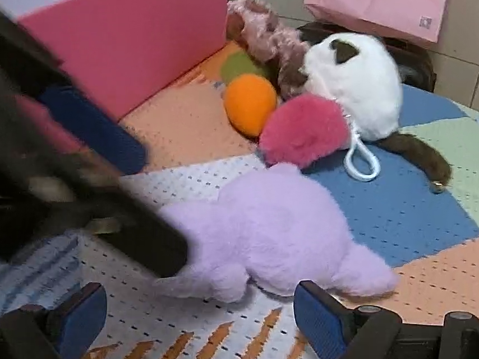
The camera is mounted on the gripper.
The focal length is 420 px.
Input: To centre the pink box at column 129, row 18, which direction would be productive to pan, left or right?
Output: left
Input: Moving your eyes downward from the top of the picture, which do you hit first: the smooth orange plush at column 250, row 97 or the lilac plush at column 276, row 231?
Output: the smooth orange plush
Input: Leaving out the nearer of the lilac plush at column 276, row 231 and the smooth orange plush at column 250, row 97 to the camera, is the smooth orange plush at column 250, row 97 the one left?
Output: yes
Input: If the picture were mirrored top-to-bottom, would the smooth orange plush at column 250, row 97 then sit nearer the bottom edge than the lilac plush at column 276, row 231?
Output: yes
